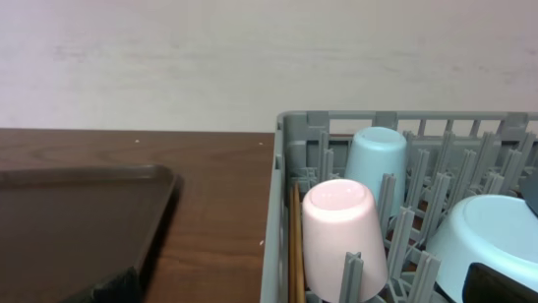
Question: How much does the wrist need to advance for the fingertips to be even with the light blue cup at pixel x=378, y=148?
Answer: 236 millimetres from the fingertips.

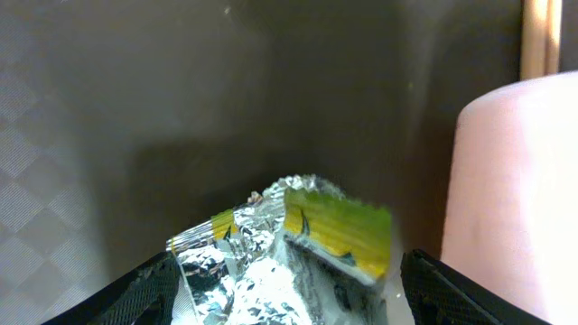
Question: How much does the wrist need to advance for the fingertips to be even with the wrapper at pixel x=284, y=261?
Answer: 12 millimetres from the fingertips.

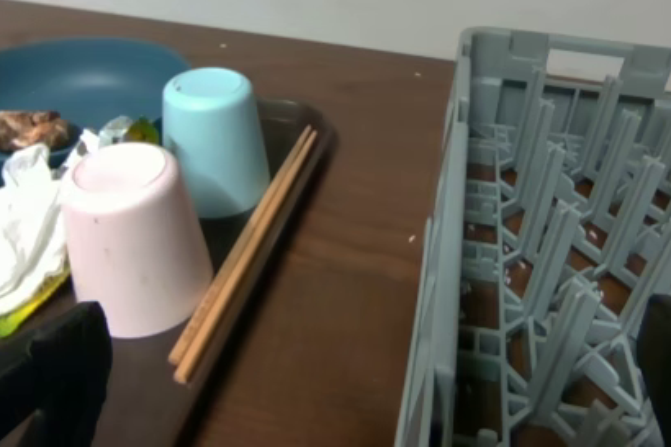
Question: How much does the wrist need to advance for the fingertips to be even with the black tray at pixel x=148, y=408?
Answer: 105 millimetres from the fingertips.

